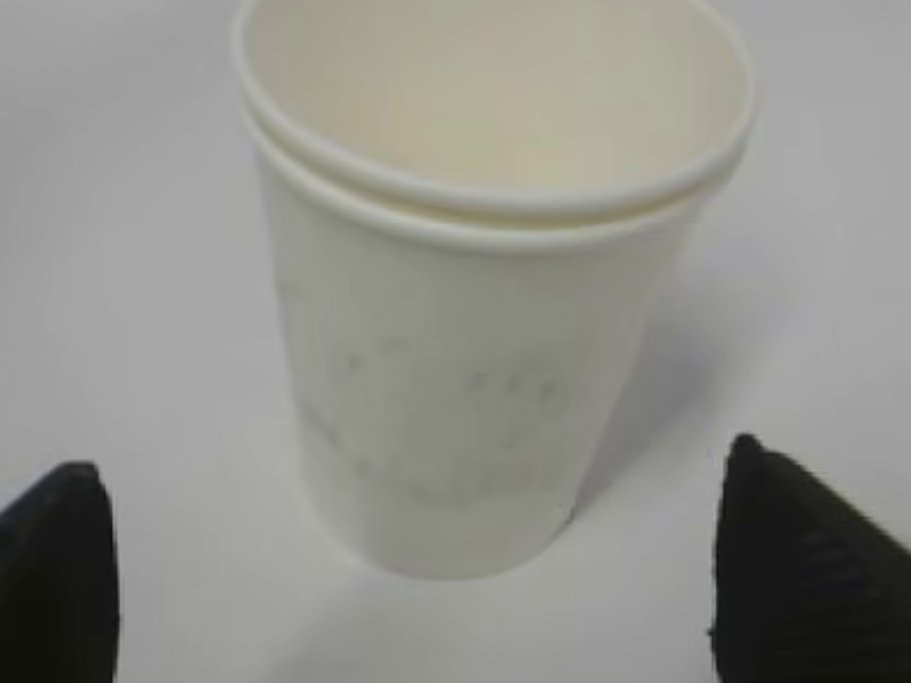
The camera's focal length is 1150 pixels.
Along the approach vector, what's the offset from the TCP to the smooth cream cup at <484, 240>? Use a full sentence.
The axial distance from the jaws to the smooth cream cup at <484, 240> is 3.4 centimetres.

